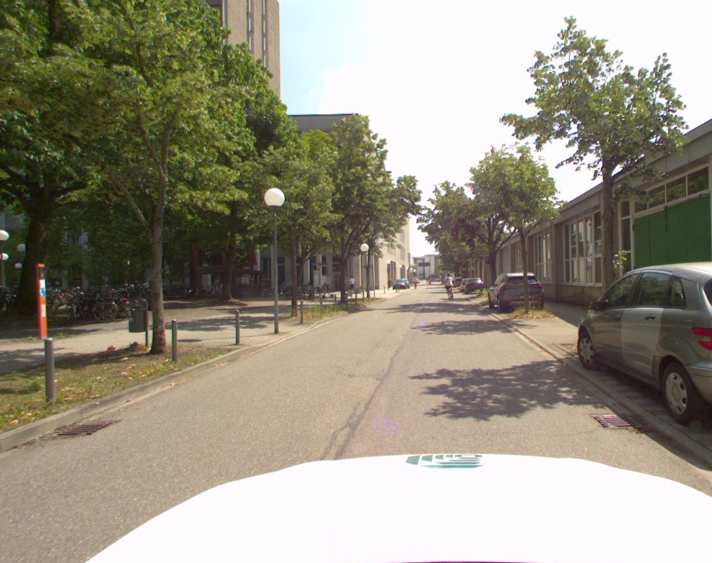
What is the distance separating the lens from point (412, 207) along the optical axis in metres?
28.0

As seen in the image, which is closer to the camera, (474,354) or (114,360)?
(474,354)

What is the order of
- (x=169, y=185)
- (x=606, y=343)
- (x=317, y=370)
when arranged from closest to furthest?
(x=606, y=343) → (x=317, y=370) → (x=169, y=185)

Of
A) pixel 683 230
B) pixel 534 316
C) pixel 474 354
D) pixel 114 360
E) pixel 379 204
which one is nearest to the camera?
pixel 474 354

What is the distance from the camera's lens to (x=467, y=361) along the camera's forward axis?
8301mm

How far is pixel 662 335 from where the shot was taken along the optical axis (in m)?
4.45

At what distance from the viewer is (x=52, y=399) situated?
637 cm

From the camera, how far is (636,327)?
16.8 feet

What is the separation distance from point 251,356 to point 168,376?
2375 mm

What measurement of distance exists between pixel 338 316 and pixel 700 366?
54.3 feet

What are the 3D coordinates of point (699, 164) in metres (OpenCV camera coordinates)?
(8.65, -2.91, 10.50)

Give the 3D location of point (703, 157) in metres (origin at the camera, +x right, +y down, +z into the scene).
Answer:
(8.44, -2.96, 10.08)

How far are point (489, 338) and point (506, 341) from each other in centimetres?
66

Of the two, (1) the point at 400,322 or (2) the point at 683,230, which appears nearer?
(2) the point at 683,230

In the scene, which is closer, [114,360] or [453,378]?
[453,378]

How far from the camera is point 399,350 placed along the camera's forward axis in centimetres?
990

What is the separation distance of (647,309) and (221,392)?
569 cm

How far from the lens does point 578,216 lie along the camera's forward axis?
20970 millimetres

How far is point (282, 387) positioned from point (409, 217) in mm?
23758

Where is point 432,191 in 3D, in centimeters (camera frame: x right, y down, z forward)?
(480, -538, 2808)

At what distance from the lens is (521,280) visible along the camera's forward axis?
18681 mm

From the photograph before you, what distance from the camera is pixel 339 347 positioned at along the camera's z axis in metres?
10.9

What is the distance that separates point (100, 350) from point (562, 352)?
9494mm
